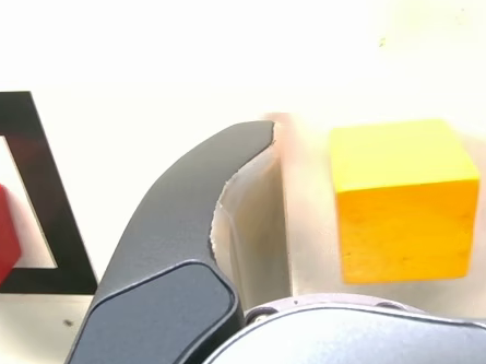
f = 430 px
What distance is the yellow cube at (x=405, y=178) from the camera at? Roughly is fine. 12 cm.
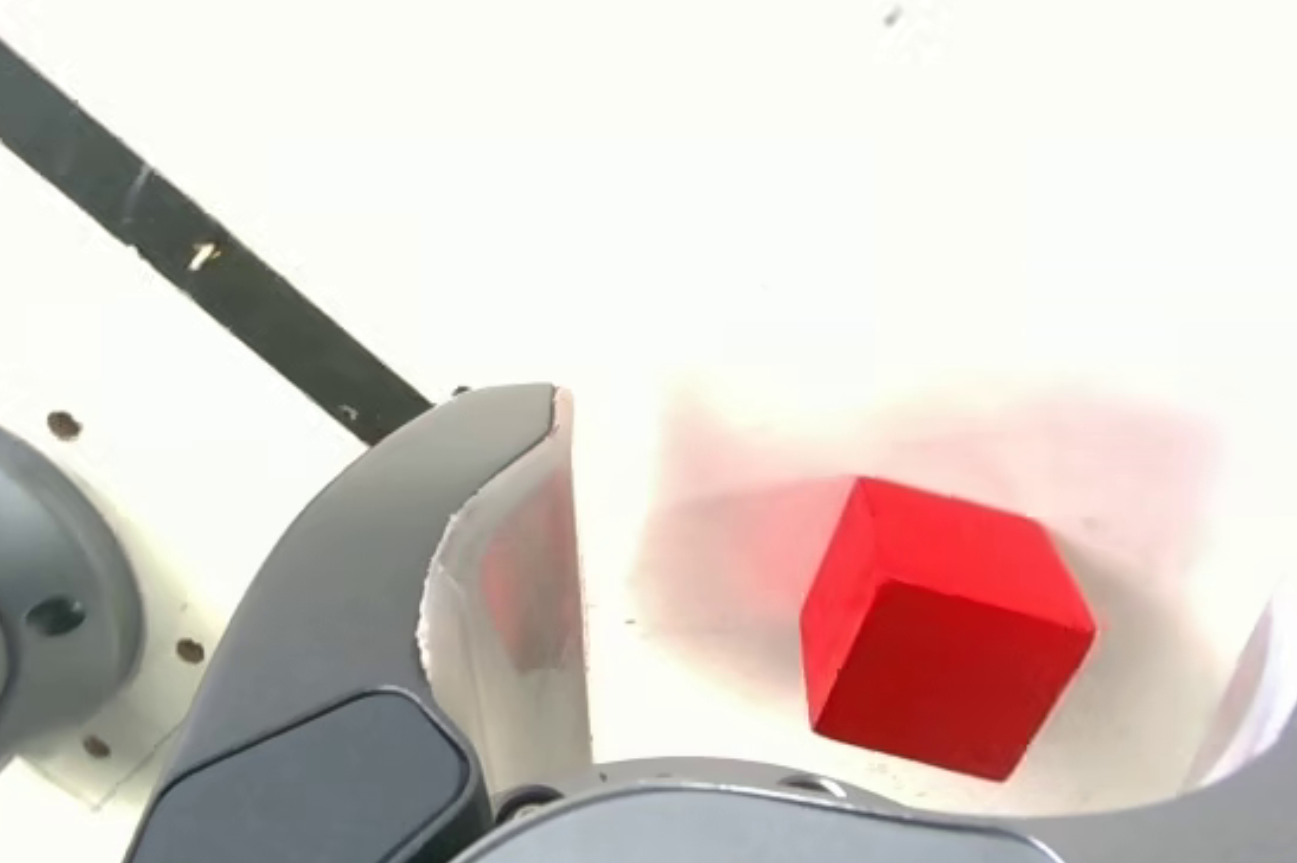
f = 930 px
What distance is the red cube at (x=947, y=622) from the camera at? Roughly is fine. 17 cm.
